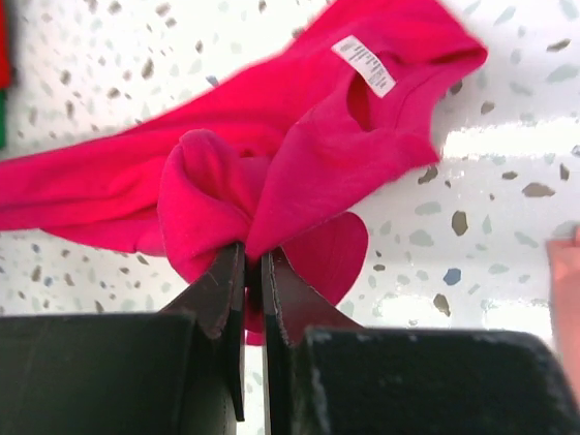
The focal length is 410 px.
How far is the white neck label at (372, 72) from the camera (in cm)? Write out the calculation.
Real span ~ 5.7 cm
Edges: (341, 40), (390, 90)
Span in the image = sqrt((390 - 341)**2 + (90 - 40)**2) = 70 px
Depth = focal length * real span / span in the image = 410 * 5.7 / 70 = 33.4 cm
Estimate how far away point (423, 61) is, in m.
0.32
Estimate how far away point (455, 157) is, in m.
0.34
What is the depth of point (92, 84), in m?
0.52
